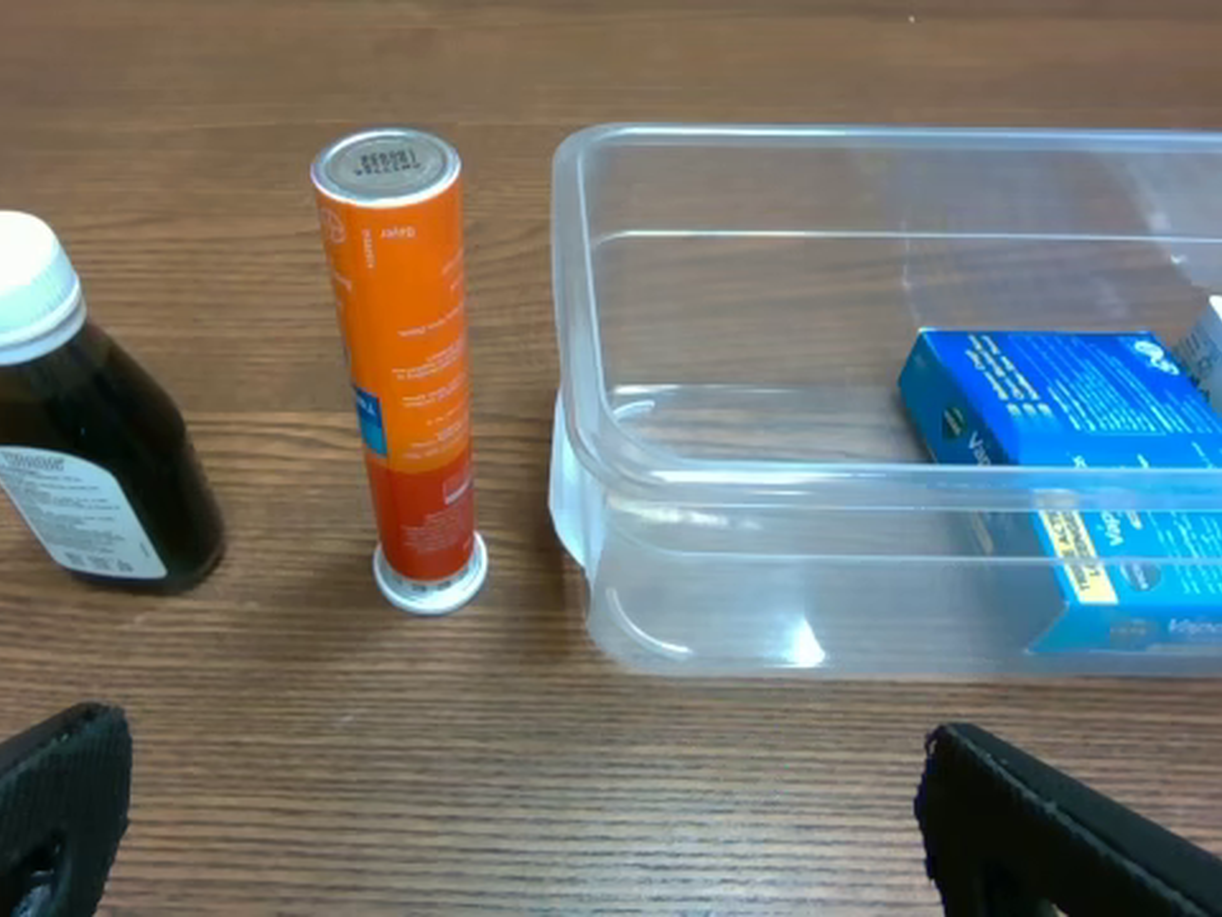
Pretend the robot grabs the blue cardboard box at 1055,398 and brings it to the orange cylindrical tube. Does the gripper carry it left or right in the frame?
left
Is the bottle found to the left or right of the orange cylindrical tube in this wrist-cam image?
left
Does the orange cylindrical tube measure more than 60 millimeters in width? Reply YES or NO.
NO
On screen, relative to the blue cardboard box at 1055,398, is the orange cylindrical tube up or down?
up
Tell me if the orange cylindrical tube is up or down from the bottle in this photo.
up
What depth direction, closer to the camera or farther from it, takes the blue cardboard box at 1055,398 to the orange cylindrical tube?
closer
